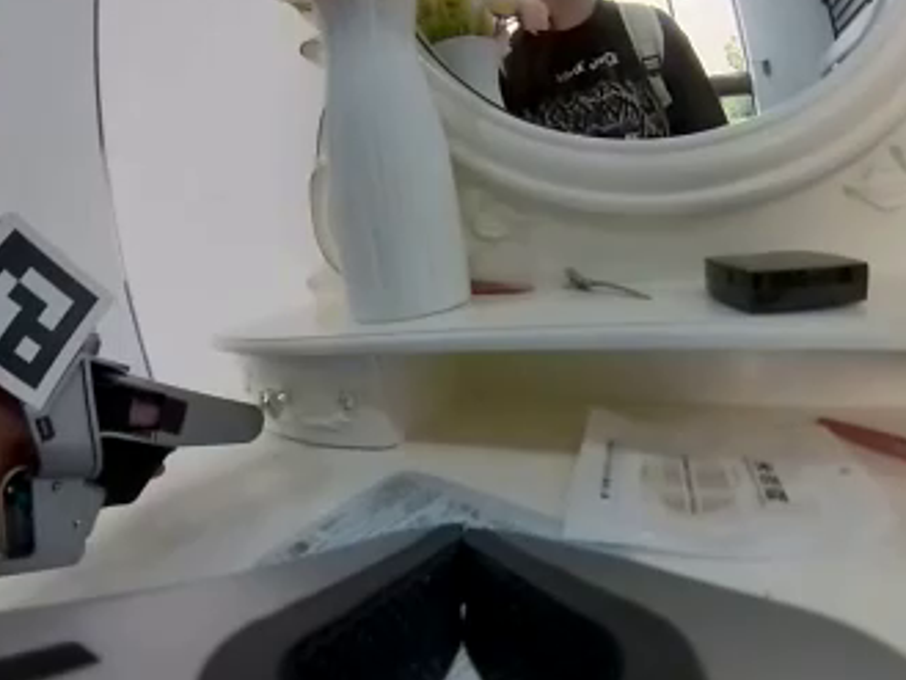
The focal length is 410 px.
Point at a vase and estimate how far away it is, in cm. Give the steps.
Position in the image: (392, 188)
Edge pixels: (326, 153), (444, 136)
Span in the image = √((444 − 326)² + (153 − 136)²) = 119 px
Physical span ≈ 7.8 cm
Depth = focal length × physical span / span in the image = 410 × 7.8 / 119 = 26.9 cm
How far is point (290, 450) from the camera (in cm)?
29.8
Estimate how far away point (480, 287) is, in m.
0.323
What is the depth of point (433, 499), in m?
0.218
